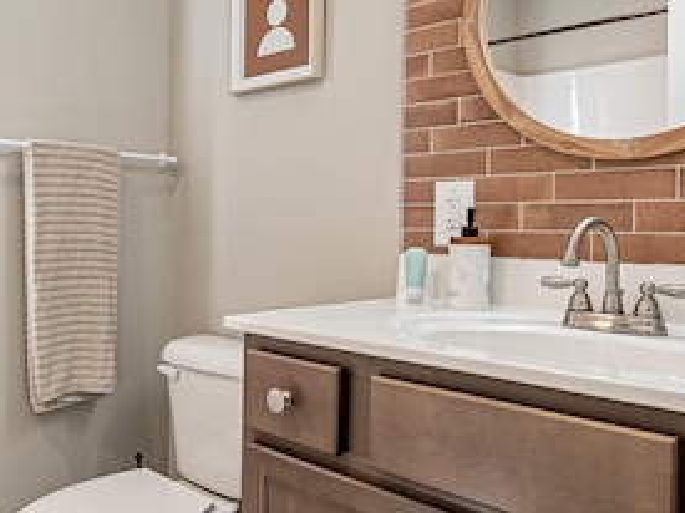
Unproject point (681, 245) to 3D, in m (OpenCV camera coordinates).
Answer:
(0.55, -0.02, 1.22)

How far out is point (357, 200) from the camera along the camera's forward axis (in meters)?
1.65

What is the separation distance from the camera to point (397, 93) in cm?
157

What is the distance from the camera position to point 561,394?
0.81m

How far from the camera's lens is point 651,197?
125cm

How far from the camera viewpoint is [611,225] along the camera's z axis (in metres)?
1.28

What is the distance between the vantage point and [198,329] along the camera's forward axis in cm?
205

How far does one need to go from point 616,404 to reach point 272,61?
51.5 inches

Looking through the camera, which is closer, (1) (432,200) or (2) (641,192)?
(2) (641,192)

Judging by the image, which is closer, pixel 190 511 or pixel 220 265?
pixel 190 511

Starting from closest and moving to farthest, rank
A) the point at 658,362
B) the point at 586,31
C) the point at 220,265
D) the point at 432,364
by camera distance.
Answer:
1. the point at 432,364
2. the point at 658,362
3. the point at 586,31
4. the point at 220,265

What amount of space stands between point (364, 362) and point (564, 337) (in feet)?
1.22

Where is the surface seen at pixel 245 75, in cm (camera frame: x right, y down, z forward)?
(-29, -52, 184)

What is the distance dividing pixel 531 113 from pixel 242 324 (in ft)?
2.33

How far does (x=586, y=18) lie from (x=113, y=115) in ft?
4.26

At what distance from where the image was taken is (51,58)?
1.74 m

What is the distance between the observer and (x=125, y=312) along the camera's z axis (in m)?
1.99

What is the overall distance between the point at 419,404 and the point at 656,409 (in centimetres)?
28

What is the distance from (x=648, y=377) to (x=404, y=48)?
1.00 m

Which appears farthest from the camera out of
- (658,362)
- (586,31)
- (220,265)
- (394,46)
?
(220,265)

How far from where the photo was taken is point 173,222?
6.93 feet

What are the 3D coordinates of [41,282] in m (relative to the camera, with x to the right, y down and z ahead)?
(-0.82, 0.07, 1.68)

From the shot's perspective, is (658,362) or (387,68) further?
(387,68)
